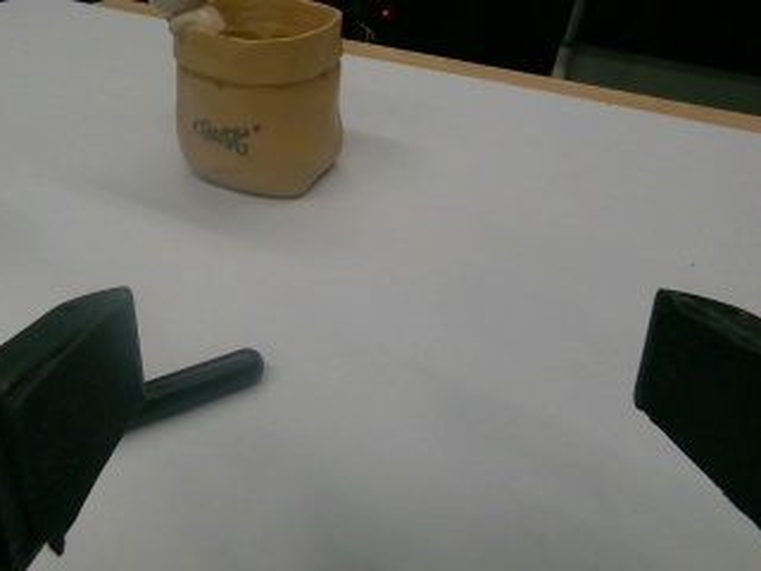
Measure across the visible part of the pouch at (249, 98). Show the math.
Physical size ≈ 7.5 cm
Edges: (177, 98), (336, 98)
Apparent size = 336 - 177 = 159 px
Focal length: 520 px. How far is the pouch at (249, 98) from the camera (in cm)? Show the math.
Distance = focal length · physical size / apparent size = 520 · 7.5 / 159 = 24.5 cm
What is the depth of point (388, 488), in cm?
14.6
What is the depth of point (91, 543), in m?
0.13
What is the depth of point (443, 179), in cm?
27.7
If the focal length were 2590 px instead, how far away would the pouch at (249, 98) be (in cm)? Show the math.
Distance = focal length · physical size / apparent size = 2590 · 7.5 / 159 = 122.2 cm
